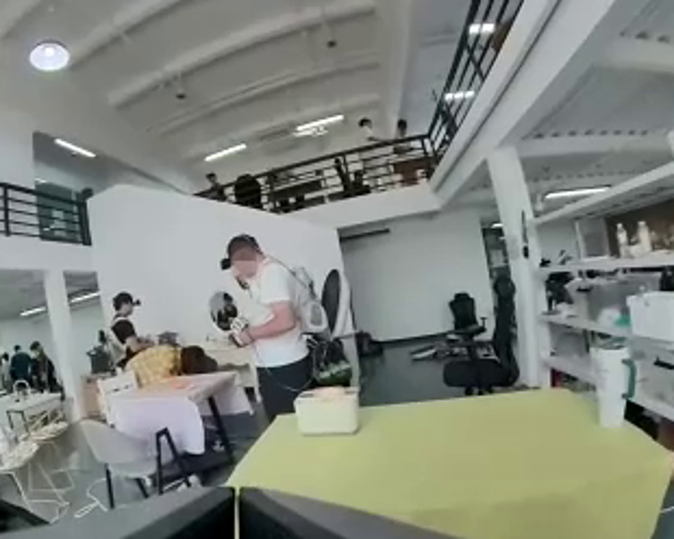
Q: Estimate the distance from the camera to the table at pixel (485, 466). Write 'missing' for anything that's not in the picture.
A: 2.4 feet
